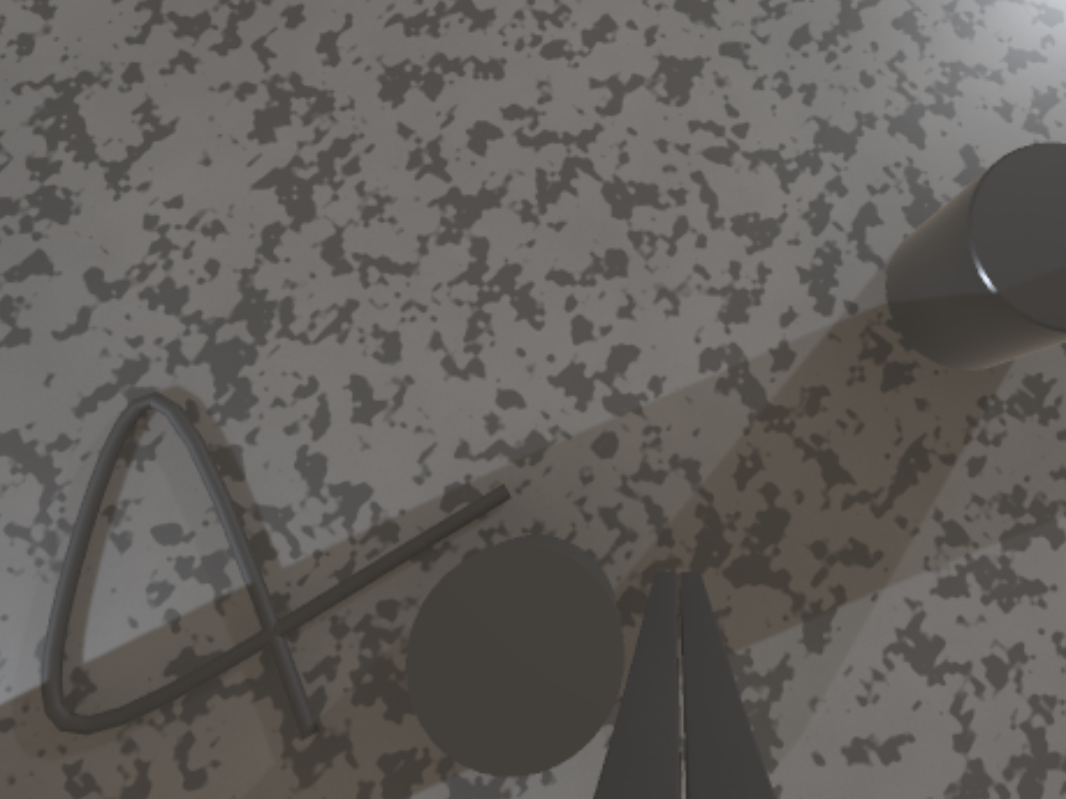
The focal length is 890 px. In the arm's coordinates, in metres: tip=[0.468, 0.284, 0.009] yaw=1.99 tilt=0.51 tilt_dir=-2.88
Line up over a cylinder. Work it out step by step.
Cylinder: at (517, 656)
Spot straight below the gripper: (649, 564)
Offset right in the picture: about -0.032 m
Offset up in the picture: about -0.014 m
Picture right, in the arm's axes = (cos(yaw), sin(yaw)) = (cos(1.99), sin(1.99)) = (-0.407, 0.913)
Picture up, in the arm's axes = (-sin(yaw), cos(yaw)) = (-0.913, -0.407)
Move = offset right * picture right + offset up * picture up = -0.032 * (-0.407, 0.913) + (-0.014) * (-0.913, -0.407) = (0.026, -0.024) m
Goal = tip + move = (0.468, 0.284) + (0.026, -0.024) = (0.494, 0.260) m
Distance to move = sqrt(0.026^2 + (-0.024)^2) = 0.035 m
Already lined up (within 0.02 m)? 0.035 >= 0.02, so no
